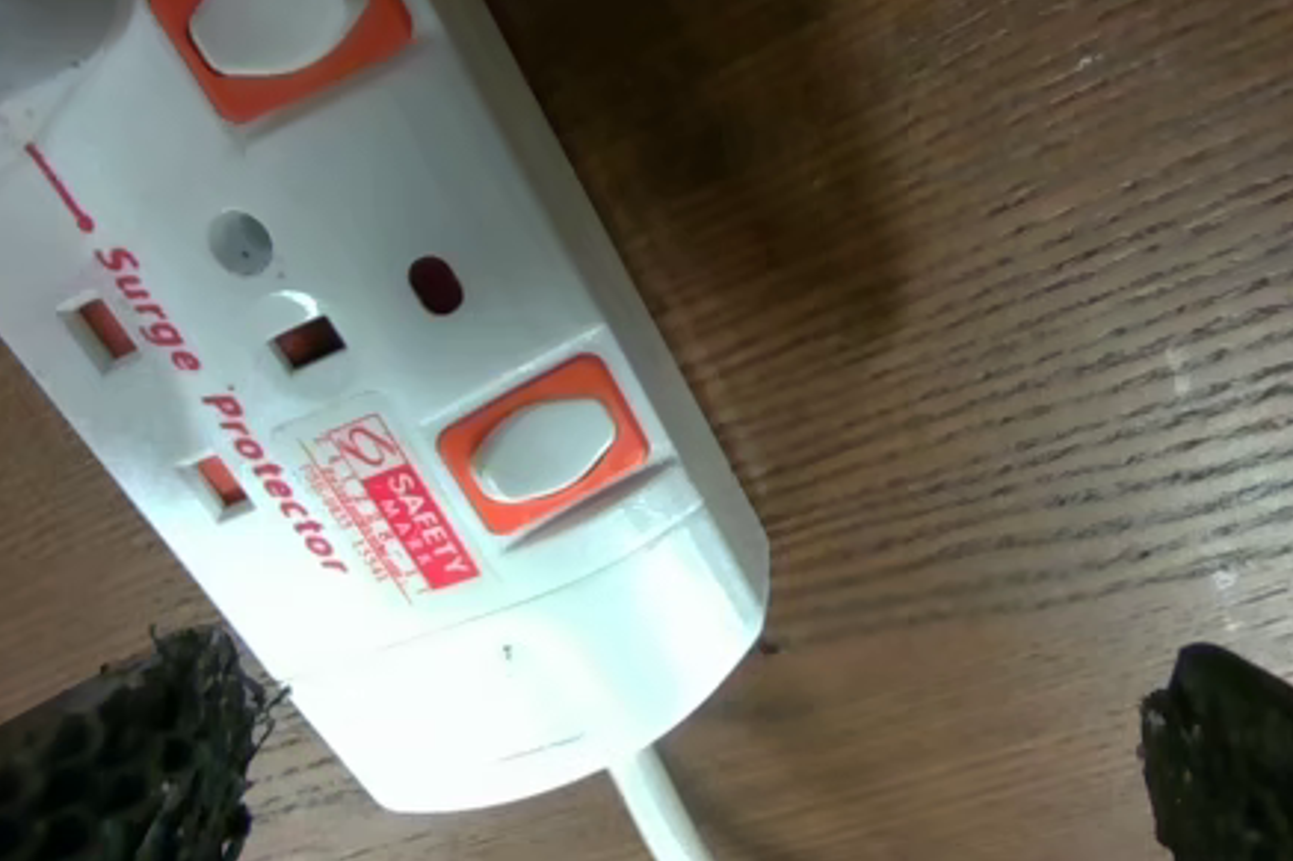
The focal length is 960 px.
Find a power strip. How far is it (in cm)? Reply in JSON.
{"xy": [267, 235], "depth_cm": 10.3}
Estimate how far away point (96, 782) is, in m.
0.073
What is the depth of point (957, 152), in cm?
12.0
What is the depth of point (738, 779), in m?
0.165
